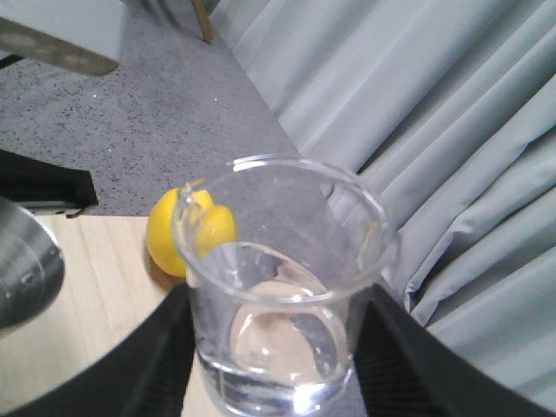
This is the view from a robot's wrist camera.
What's the spatial distance between the spot at (411, 143) and the spot at (69, 200) in centimetres?
48.8cm
What distance separates the spot at (373, 248) from the camera in centimetres?
10.0cm
Straight-line distance, the spot at (222, 298) to the spot at (25, 197) in centimetres?
13.5cm
Checking: how far is the spot at (25, 197) from my camera right now in centimetres?
18.2cm
Need depth of the spot at (517, 307) from the camera. Report lengths in centimetres.
50.8cm
